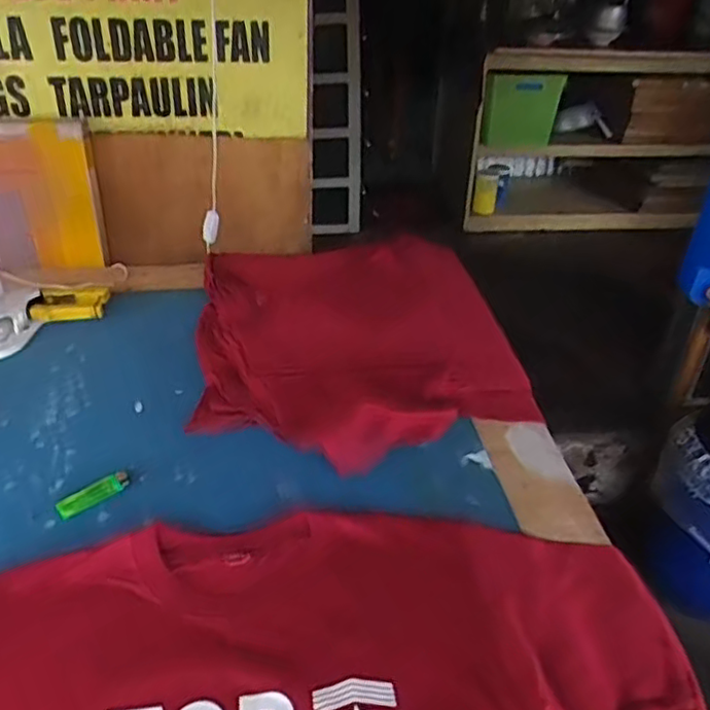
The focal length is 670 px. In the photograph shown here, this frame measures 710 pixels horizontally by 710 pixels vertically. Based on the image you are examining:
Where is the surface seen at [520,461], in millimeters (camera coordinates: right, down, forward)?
(194, 125, 790)

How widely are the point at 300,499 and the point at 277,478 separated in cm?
3.6

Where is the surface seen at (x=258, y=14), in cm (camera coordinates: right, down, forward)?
(-15.1, -53.3, 105.1)

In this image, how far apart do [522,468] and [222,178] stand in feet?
2.433

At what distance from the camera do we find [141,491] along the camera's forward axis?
0.740m

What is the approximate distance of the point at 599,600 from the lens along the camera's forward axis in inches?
24.53

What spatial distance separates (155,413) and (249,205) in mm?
521

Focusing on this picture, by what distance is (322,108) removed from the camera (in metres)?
2.220

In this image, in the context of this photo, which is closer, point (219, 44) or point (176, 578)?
point (176, 578)

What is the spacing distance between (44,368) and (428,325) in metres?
0.561

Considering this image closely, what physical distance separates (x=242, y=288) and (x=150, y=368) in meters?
0.195

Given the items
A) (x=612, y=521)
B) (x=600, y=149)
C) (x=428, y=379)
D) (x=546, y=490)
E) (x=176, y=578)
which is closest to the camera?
(x=176, y=578)

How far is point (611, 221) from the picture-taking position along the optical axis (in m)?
2.310

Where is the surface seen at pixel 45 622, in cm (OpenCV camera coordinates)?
(-27.4, 23.7, 59.5)

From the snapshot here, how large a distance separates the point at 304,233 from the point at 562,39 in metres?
1.201

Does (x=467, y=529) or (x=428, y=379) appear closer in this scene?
(x=467, y=529)

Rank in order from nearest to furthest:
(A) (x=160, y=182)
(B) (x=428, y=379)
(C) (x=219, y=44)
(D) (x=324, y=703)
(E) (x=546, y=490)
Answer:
(D) (x=324, y=703) → (E) (x=546, y=490) → (B) (x=428, y=379) → (C) (x=219, y=44) → (A) (x=160, y=182)

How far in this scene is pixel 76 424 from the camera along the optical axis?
0.823 m

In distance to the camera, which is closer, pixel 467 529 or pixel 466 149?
pixel 467 529

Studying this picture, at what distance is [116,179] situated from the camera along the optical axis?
1164 mm

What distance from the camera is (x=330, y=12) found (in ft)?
6.578

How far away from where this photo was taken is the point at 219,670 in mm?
572

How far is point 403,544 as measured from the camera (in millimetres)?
675
